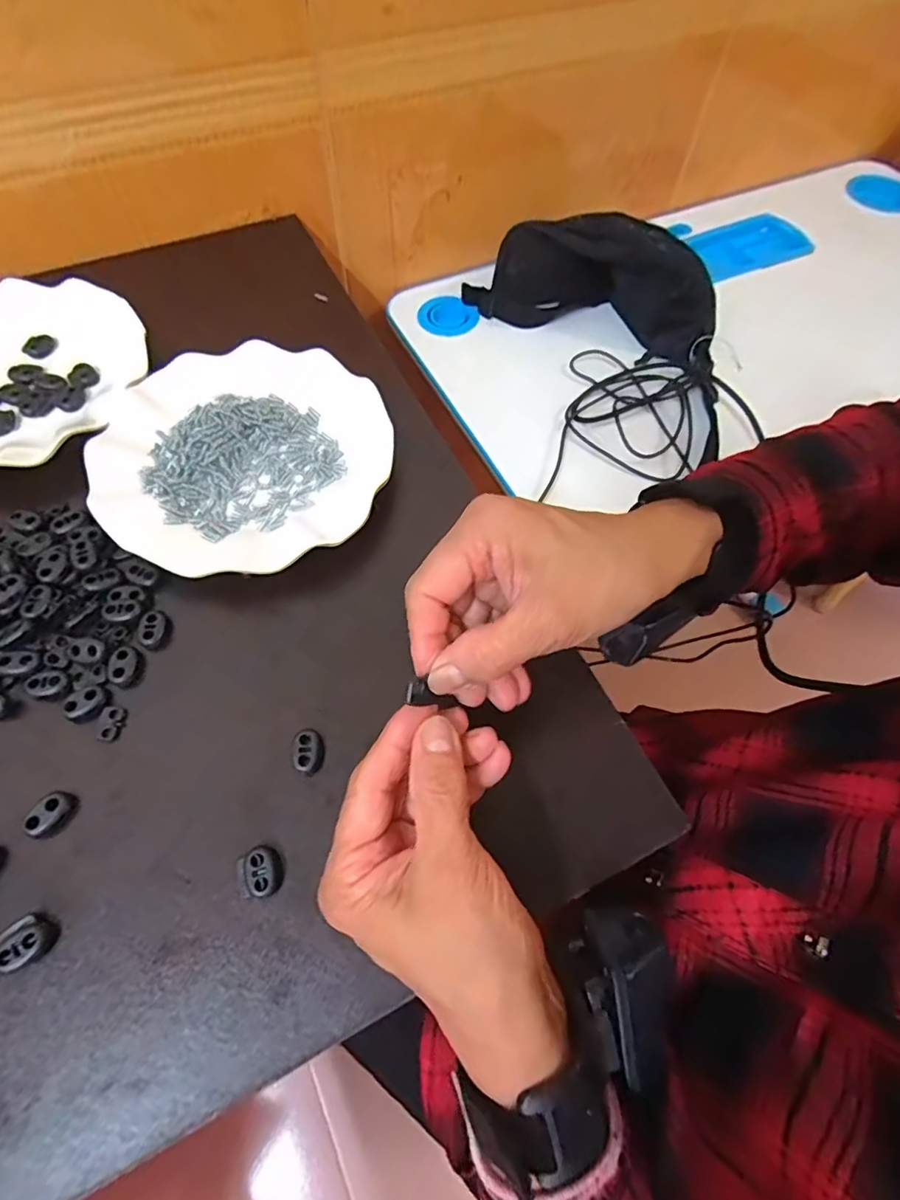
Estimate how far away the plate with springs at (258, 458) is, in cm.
34.9
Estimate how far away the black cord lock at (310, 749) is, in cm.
27.4
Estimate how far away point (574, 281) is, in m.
0.539
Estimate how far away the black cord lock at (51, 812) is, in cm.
25.6
